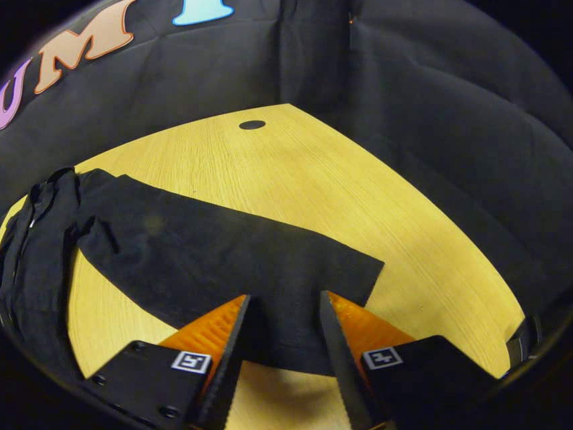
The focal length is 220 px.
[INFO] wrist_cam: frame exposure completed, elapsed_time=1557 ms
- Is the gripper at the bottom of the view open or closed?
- The gripper is open, with a clear gap between its two fingers.
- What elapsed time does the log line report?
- 1557 ms
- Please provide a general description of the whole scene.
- A dark fabric garment lies spread across a light wooden tabletop that has a round dark hole near its far edge. Black material surrounds the table, and colorful letters are attached to it at the upper left. Two gripper fingers with orange inner parts and black-and-white markers extend into the view from below.
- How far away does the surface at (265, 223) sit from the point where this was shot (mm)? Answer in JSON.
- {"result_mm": 200}
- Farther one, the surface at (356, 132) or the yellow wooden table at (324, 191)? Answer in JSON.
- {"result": "surface at (356, 132)"}
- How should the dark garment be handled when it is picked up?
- Pinch a single edge of the fabric gently and lift it slowly so that it does not bunch up or snag.
